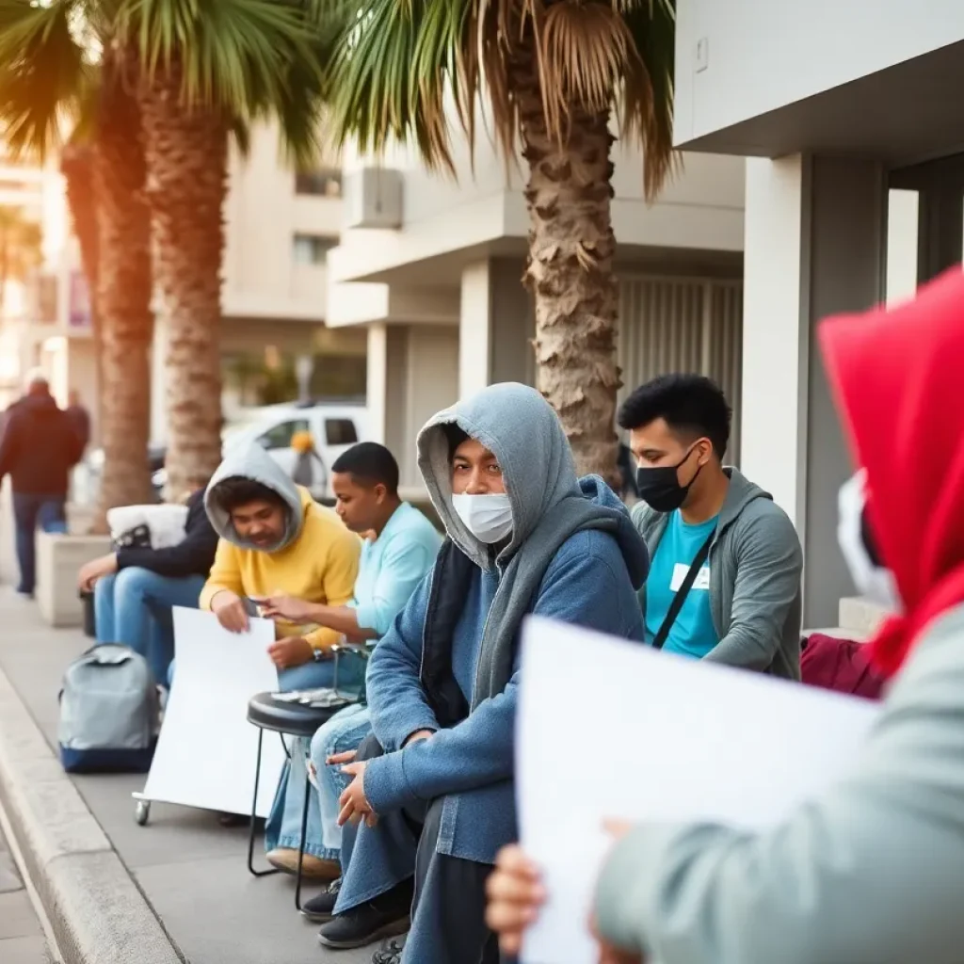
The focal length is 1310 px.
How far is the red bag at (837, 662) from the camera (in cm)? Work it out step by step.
Edges: (800, 661), (883, 679)
Physical span ≈ 27.1 cm
Span in pixels = √((883 - 800)² + (679 - 661)²) = 85 px
Distance from the camera = focal length · physical span / span in pixels = 1310 · 27.1 / 85 = 417.7 cm
